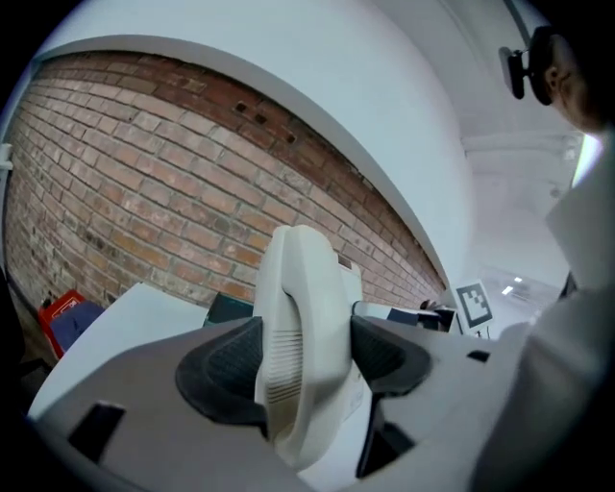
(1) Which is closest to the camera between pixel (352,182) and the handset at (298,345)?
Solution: The handset at (298,345)
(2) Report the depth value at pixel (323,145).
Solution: 0.478 m
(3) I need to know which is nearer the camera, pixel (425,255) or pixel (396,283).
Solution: Pixel (396,283)
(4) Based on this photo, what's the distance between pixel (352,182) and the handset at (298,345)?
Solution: 0.612 m
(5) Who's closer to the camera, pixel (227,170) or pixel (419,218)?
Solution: Pixel (227,170)
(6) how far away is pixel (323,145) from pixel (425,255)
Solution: 1.151 m
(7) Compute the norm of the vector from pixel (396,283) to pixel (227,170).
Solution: 1.088 m
